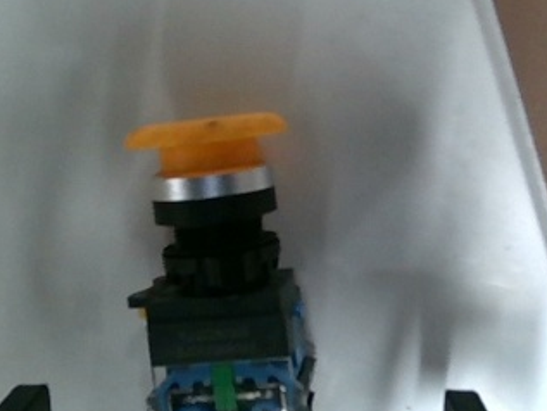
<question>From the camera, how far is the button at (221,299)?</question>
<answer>approx. 6.1 in</answer>
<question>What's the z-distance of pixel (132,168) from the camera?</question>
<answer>approx. 7.3 in</answer>
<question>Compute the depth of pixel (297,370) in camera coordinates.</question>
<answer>approx. 6.3 in</answer>
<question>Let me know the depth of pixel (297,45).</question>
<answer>approx. 6.9 in</answer>
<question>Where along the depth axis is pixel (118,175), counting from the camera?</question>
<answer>approx. 7.4 in</answer>
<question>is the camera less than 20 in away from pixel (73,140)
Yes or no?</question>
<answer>yes</answer>
